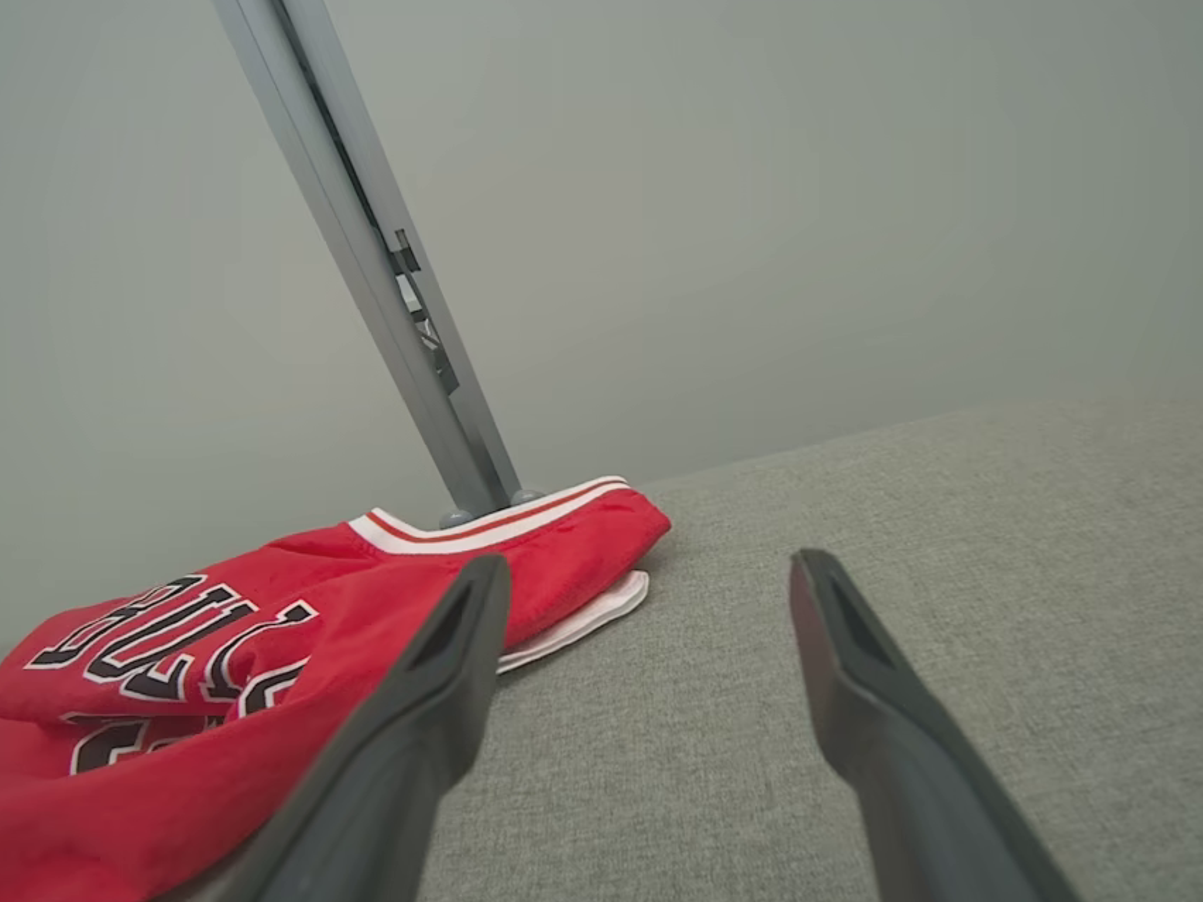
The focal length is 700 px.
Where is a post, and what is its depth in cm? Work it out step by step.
Pixel: (367, 229)
Edges: (323, 239), (406, 205)
Apparent size = √((406 − 323)² + (239 − 205)²) = 90 px
Real size ≈ 7.3 cm
Depth = focal length × real size ÷ apparent size = 700 × 7.3 ÷ 90 = 56.8 cm
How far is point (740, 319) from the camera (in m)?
0.593
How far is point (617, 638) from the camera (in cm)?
25.6
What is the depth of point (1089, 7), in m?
0.466
